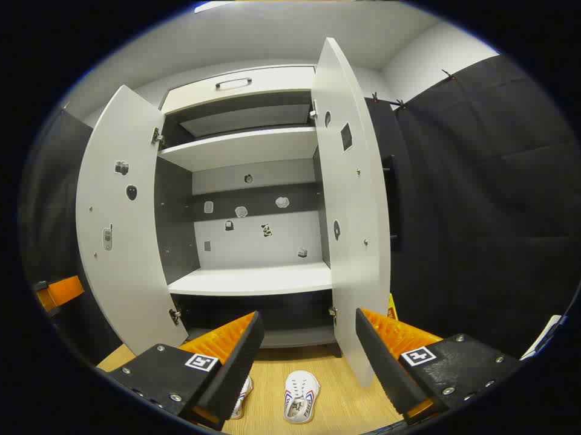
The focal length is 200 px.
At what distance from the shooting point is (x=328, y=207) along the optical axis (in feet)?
1.40

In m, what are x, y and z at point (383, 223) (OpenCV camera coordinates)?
(0.100, 0.007, 0.191)

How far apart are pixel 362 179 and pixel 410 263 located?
102.4 cm

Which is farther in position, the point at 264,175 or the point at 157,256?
the point at 264,175

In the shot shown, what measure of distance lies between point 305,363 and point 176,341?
40.9 centimetres

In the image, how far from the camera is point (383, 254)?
0.628 feet

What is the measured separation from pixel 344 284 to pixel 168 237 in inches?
20.91

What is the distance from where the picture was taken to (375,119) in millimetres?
1005

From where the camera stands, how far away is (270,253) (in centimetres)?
73.8

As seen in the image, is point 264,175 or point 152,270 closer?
point 152,270

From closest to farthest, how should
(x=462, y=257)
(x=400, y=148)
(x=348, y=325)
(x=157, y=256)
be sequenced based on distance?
(x=348, y=325)
(x=157, y=256)
(x=462, y=257)
(x=400, y=148)

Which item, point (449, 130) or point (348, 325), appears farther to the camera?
point (449, 130)

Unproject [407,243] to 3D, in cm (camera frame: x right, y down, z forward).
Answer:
(68.7, 17.4, 98.2)

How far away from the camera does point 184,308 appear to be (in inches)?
19.26

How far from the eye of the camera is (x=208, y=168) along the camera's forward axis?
2.392 feet

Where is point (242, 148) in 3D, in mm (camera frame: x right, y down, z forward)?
(-160, -254, 582)

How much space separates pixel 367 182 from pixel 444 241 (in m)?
0.94

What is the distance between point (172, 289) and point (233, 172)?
0.54 meters

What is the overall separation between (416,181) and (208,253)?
3.845 ft

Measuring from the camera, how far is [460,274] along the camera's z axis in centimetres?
66.4

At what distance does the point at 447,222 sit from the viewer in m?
0.77

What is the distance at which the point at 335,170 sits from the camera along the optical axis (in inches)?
13.25

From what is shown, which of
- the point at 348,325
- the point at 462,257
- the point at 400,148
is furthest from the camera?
the point at 400,148
